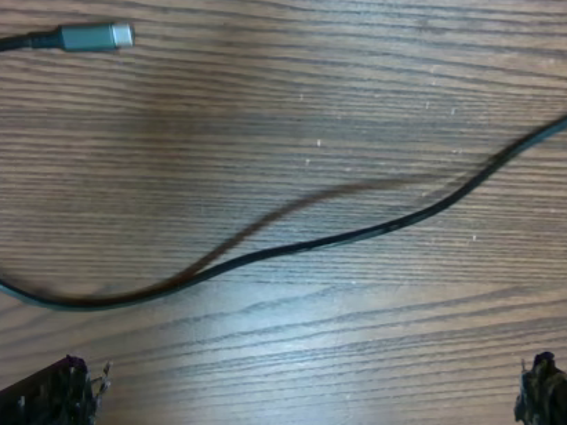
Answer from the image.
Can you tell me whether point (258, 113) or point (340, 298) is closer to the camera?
point (258, 113)
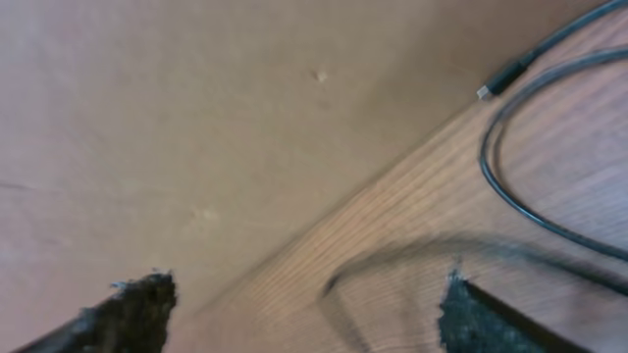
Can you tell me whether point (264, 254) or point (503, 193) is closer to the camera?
point (503, 193)
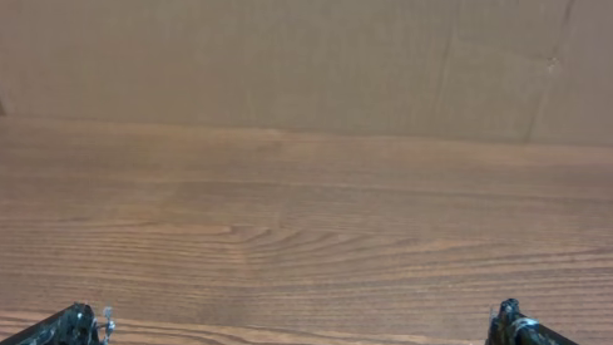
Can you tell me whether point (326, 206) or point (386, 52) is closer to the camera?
point (326, 206)
